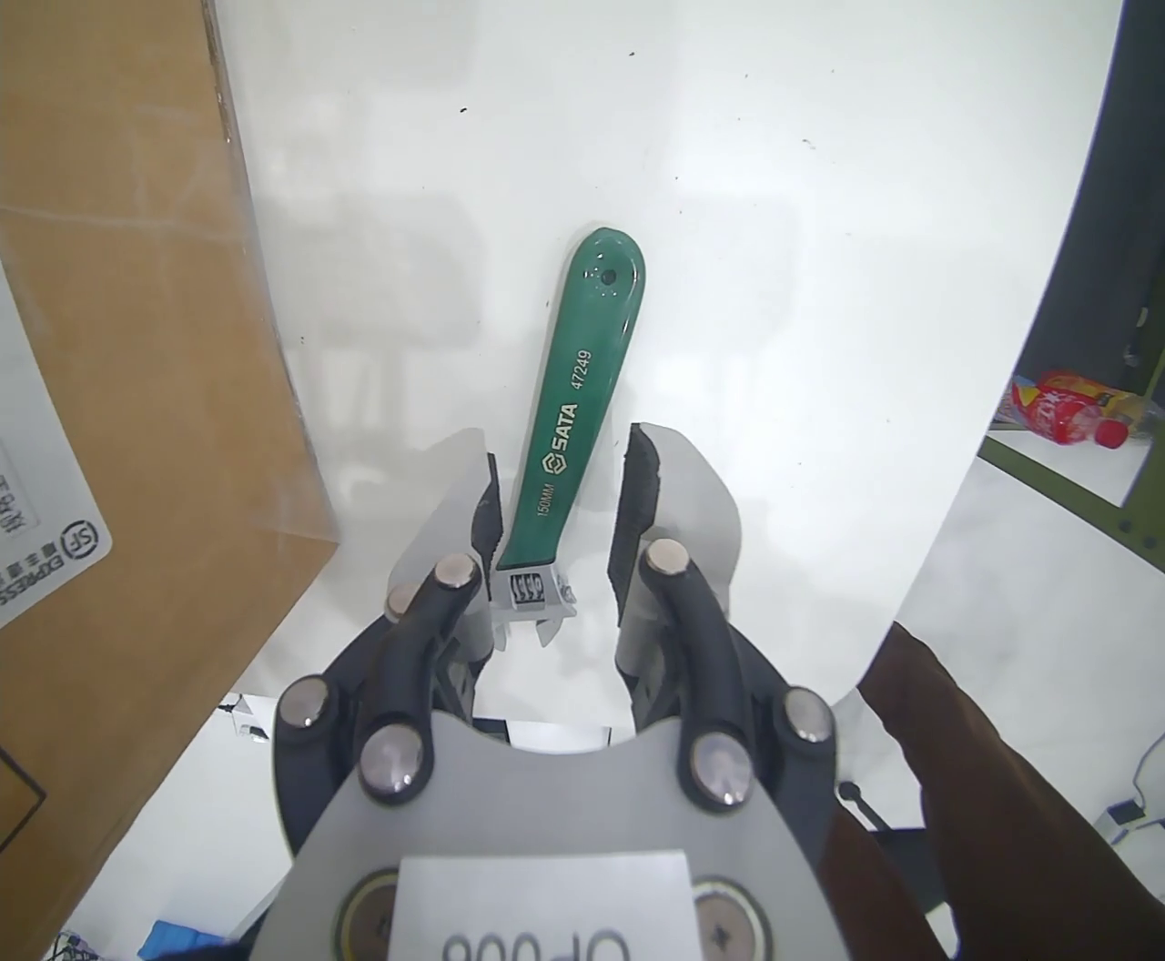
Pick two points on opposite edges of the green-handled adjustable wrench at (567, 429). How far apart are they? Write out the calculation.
Actual size ~ 12.3 cm
Edges: (527, 619), (611, 229)
Apparent size = sqrt((611 - 527)**2 + (619 - 229)**2) = 399 px
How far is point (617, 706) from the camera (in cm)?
20.2
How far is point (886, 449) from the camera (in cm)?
14.0
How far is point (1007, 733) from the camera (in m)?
1.142
